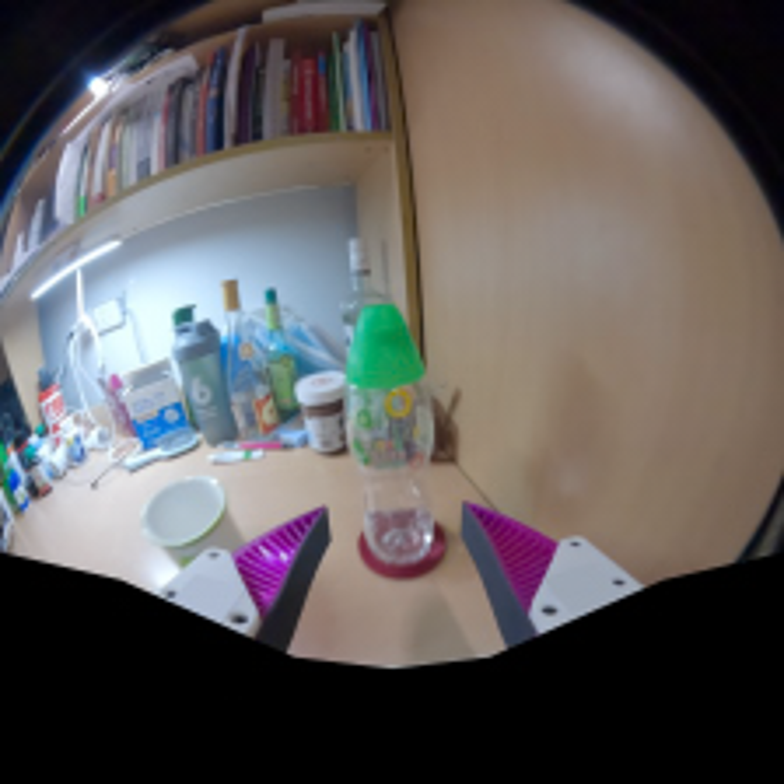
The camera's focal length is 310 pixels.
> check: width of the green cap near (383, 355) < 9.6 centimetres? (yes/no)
Yes
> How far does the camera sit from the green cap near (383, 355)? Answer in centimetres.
About 18.5 centimetres
